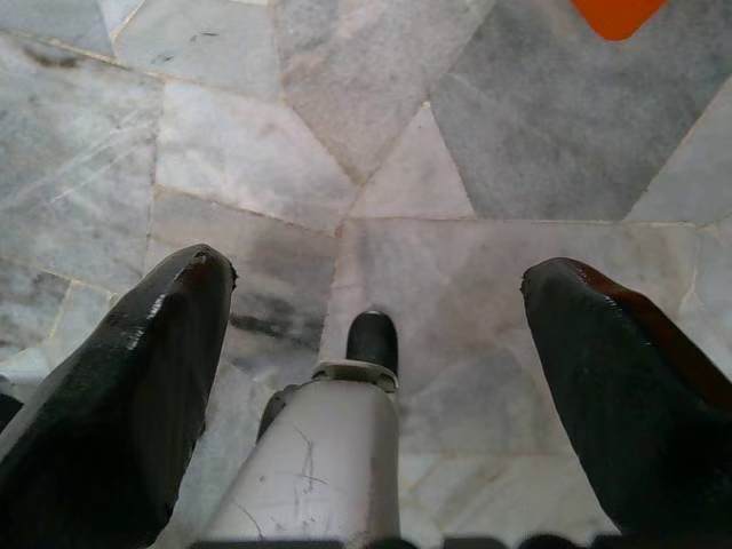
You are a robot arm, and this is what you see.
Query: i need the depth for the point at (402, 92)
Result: Around 0.636 m
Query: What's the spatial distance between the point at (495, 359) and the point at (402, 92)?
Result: Around 0.391 m
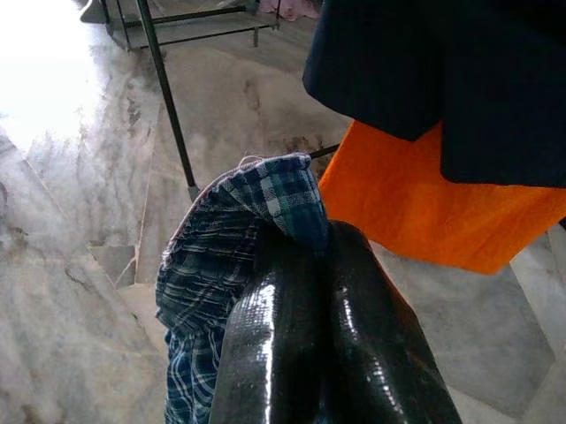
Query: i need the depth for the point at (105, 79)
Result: Around 1.072 m
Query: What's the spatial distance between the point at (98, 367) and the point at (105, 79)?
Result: Around 0.831 m
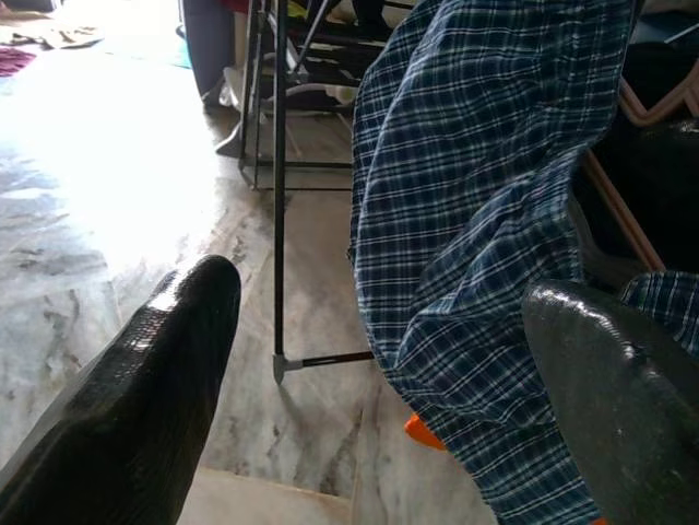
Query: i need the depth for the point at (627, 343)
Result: Around 0.067 m
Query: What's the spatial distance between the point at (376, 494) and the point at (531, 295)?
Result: Around 0.770 m
